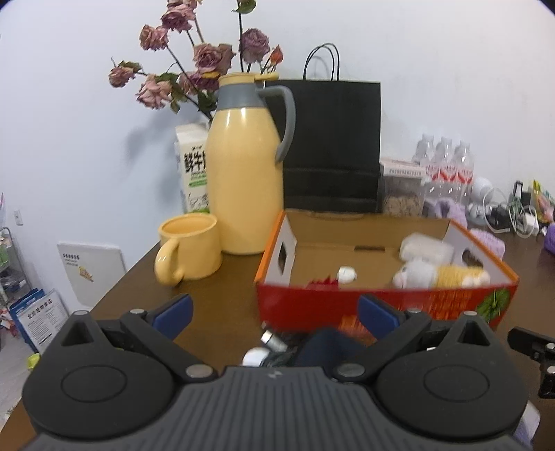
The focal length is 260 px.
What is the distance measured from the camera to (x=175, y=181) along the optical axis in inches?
27.74

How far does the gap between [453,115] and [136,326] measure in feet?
2.599

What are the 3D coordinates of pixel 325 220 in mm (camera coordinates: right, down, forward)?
(86, -21, 449)

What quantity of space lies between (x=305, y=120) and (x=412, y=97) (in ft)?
1.042

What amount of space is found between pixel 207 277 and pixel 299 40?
59.1cm

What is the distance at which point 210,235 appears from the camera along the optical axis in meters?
0.376

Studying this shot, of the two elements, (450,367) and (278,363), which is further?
(278,363)

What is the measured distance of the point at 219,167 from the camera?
1.324ft

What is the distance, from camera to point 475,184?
56.7cm

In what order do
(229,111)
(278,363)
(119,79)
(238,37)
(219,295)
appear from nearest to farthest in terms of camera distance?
(278,363)
(219,295)
(229,111)
(119,79)
(238,37)

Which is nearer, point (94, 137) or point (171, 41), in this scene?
point (171, 41)

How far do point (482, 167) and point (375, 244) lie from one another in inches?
19.82

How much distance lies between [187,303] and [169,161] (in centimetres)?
65.9

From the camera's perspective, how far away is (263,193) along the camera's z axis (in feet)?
1.382

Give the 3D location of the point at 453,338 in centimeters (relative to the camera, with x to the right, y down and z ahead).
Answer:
(5.9, 3.6, 6.7)

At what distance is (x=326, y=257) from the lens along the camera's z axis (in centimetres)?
43.7

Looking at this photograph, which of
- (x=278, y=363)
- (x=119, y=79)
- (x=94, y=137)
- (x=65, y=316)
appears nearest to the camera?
(x=278, y=363)

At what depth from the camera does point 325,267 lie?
407mm

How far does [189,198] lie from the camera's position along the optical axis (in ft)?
1.722

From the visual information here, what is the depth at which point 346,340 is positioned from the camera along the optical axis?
196 millimetres

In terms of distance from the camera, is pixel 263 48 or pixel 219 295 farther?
pixel 263 48

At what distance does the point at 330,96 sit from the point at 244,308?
44.4 centimetres

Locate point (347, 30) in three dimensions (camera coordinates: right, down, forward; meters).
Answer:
(0.180, -0.513, 0.494)
